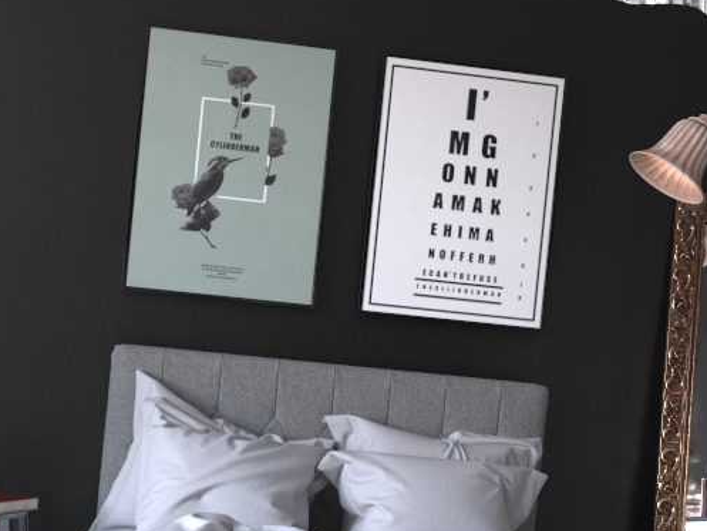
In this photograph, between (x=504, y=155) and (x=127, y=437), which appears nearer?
(x=127, y=437)

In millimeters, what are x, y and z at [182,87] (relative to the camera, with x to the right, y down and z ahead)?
(-693, -717, 5175)

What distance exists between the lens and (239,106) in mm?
5202

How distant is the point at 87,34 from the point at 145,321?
1181mm

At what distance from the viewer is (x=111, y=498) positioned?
4.77 meters

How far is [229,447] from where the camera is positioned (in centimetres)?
455

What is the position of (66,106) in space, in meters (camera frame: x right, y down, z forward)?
(-1.17, -0.64, 5.16)

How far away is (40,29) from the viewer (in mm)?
5161

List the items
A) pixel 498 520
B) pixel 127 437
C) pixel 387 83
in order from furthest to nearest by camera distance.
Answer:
1. pixel 387 83
2. pixel 127 437
3. pixel 498 520

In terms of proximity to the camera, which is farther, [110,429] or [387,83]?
[387,83]

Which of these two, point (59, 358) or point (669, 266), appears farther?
point (669, 266)

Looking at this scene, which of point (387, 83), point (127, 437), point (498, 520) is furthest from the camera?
point (387, 83)

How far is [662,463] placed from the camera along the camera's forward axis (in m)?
5.27

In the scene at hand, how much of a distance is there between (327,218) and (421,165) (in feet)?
1.46

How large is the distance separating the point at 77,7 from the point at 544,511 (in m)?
2.85

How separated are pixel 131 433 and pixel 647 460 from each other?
2.20 m

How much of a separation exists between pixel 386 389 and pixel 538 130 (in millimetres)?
1267

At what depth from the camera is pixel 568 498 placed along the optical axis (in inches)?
210

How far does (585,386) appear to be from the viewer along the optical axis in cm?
538

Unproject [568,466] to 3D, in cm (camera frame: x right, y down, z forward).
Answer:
(92, 86, 535)

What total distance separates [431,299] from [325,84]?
0.99 meters

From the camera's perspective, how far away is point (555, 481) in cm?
534

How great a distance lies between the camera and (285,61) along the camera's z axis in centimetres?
523
